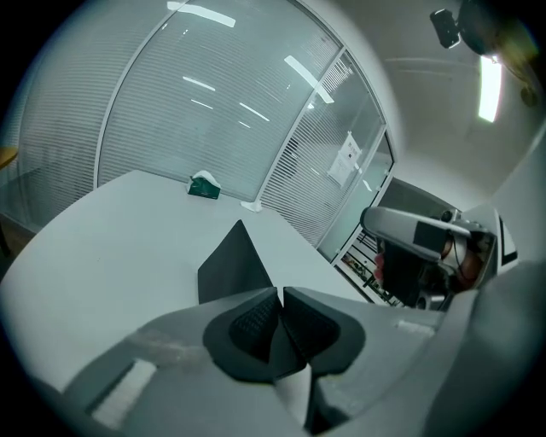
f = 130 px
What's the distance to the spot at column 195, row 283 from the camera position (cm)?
Somewhere near 20.9 cm.
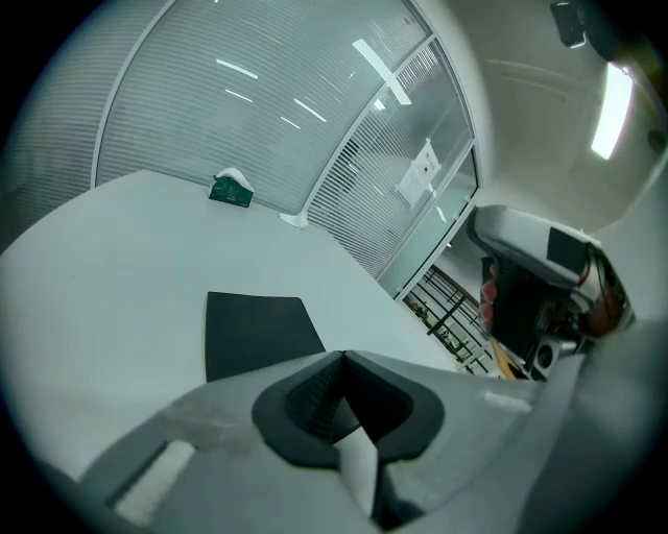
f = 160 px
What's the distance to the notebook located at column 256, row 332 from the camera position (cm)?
Somewhere near 18.0 cm.
